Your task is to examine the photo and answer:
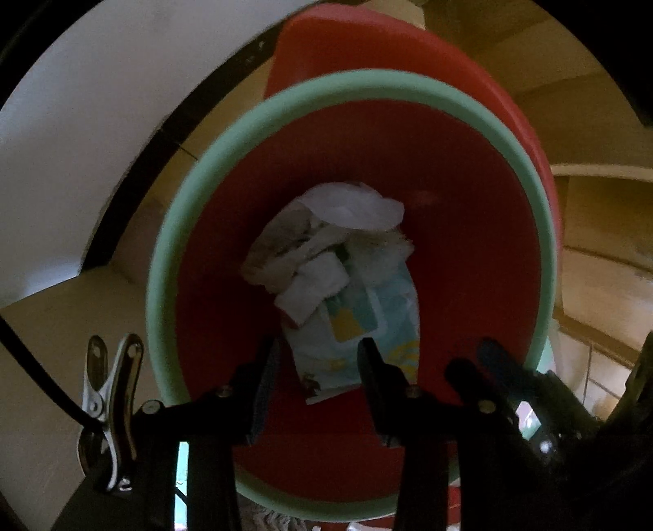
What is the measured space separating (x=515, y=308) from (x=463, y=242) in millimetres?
69

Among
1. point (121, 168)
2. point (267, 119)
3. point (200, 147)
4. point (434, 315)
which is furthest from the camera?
point (200, 147)

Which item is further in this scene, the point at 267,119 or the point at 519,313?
the point at 519,313

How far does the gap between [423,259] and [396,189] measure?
8.1cm

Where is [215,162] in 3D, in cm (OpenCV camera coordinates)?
(-3.5, -4.1, 7.5)

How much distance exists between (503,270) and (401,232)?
10.8cm

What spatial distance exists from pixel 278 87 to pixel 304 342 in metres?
0.218

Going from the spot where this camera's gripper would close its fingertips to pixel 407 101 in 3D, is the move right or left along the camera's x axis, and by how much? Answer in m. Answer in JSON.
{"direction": "right", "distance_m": 0.040}

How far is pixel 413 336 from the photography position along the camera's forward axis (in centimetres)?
21.3

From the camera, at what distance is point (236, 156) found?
0.081 meters

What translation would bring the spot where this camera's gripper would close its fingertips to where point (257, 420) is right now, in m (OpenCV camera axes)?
(-0.020, 0.014, -0.055)

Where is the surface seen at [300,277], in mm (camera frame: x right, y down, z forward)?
(-15, -2, 231)

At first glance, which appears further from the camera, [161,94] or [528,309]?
[161,94]

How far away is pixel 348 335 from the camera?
23.4cm

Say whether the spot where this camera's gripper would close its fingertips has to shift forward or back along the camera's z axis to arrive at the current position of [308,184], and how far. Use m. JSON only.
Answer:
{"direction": "forward", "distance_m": 0.025}

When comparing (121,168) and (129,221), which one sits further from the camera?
(129,221)

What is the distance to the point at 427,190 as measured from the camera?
170mm

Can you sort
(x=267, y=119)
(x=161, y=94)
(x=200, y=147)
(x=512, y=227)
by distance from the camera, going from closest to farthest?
(x=267, y=119) < (x=512, y=227) < (x=161, y=94) < (x=200, y=147)

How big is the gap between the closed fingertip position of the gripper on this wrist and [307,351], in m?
0.112

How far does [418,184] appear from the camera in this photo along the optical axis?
16.8 cm

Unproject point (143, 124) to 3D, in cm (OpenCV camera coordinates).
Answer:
(-30.5, -27.4, 29.6)

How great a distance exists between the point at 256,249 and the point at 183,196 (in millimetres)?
101

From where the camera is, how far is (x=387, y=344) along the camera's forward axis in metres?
0.216

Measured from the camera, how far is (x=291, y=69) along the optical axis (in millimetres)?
105

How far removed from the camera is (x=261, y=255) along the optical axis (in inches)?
7.31

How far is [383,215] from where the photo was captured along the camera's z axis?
0.192 metres

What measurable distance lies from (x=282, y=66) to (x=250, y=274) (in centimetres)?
15.2
